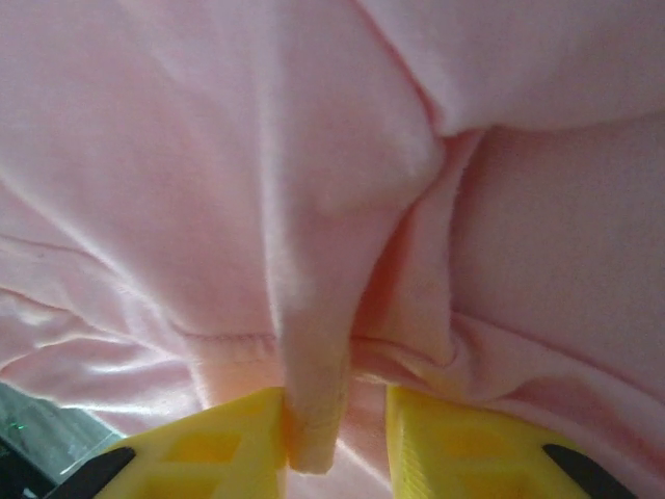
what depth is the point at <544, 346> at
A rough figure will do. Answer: 7 cm.
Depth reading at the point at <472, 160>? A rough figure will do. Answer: 6 cm.
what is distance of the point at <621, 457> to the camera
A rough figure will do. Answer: 7 cm.
